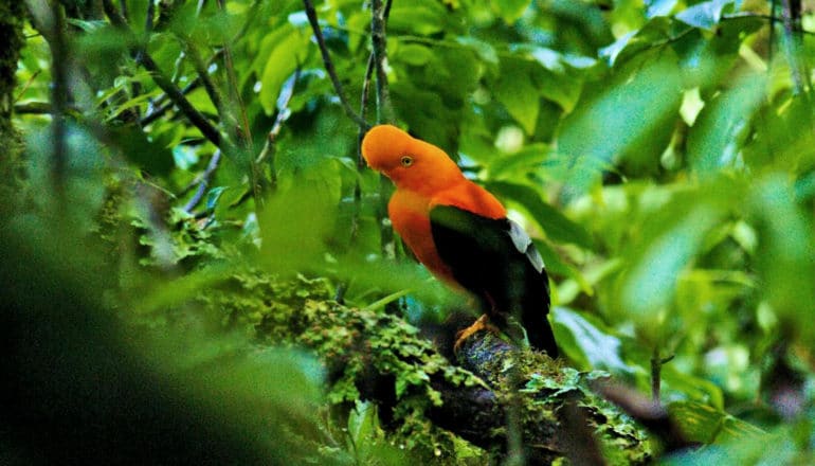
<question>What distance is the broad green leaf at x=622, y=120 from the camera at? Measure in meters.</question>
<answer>0.878m.</answer>
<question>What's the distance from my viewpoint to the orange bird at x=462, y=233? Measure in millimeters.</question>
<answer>1404mm.</answer>
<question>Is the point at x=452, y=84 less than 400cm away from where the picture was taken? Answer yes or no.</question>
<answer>Yes.</answer>
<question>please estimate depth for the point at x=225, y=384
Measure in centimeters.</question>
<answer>72.7cm.</answer>
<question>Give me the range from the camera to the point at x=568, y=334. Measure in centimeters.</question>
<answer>158.9cm.</answer>
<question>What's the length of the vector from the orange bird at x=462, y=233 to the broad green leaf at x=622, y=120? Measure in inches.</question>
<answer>21.2in.</answer>
